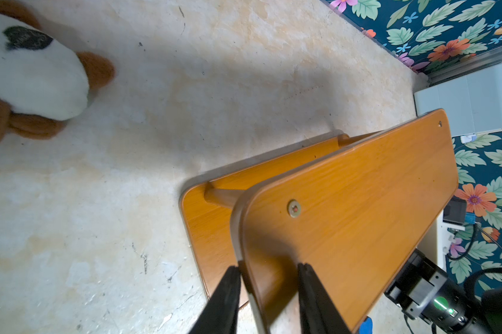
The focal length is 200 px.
(1) If I wanted my jaws lined up with the plush toy at [47, 77], how far would I slide sideways (cm)? No need to be exact. Use a full sentence.
Solution: The horizontal offset in the image from the tool tip to the plush toy at [47, 77] is 15 cm to the left.
(2) I'd like to know the vertical offset, gripper frame, from my fingers' line to the plush toy at [47, 77]. Answer in cm. No need to be exact. Use a full sentence.
Solution: To line the gripper up with the plush toy at [47, 77] in its own frame, it must move 8 cm up.
(3) how far forward must the claw go to be level with the plush toy at [47, 77]
Answer in cm. No need to be exact. Use a full sentence.
Solution: Projected onto the approach axis, the distance from the fingertips to the plush toy at [47, 77] comes to 8 cm.
